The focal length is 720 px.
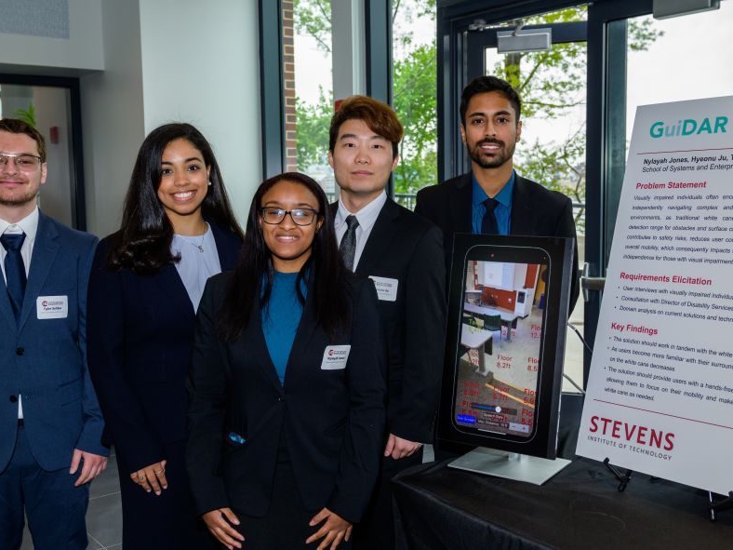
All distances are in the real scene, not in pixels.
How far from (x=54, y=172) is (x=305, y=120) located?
278 cm

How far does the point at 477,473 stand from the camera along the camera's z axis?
5.18 ft

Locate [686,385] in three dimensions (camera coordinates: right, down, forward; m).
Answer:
(0.62, 0.22, 1.40)

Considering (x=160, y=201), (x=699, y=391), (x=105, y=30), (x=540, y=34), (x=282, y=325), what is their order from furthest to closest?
(x=105, y=30) → (x=540, y=34) → (x=160, y=201) → (x=282, y=325) → (x=699, y=391)

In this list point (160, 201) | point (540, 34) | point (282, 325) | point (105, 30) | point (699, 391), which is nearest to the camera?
point (699, 391)

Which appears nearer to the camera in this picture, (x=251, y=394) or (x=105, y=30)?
(x=251, y=394)

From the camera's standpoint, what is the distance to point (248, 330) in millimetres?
1630

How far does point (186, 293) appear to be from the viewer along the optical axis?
193cm

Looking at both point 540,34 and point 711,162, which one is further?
point 540,34

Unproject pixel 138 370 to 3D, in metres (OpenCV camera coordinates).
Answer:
(-0.60, 0.25, 1.90)

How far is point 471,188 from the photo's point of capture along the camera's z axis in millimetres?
2348

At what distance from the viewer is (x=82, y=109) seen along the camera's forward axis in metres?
6.63

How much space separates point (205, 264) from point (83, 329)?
0.40 meters

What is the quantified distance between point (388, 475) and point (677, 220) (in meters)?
0.97

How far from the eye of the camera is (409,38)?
4711 mm

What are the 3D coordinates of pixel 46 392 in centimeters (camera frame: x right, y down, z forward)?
(-89, 33, 202)

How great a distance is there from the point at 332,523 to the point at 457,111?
2.85 metres

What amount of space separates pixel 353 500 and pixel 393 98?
12.0ft

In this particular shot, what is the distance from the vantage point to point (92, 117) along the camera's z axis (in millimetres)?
6428

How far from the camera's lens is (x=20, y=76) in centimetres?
631

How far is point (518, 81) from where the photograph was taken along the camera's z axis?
4149 millimetres

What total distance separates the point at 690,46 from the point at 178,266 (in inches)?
95.8

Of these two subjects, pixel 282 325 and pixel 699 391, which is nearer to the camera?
pixel 699 391
